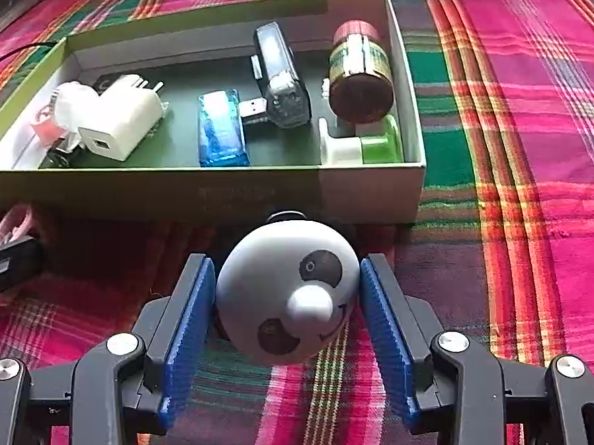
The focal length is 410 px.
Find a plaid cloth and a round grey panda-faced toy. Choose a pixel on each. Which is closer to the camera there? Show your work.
Plaid cloth: at (583, 182), depth ≈ 15.3 cm
Round grey panda-faced toy: at (289, 291), depth ≈ 10.7 cm
Compare the depths: 10.7 < 15.3
Closer: round grey panda-faced toy
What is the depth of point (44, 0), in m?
0.503
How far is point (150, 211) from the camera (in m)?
0.171
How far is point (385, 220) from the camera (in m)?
0.158
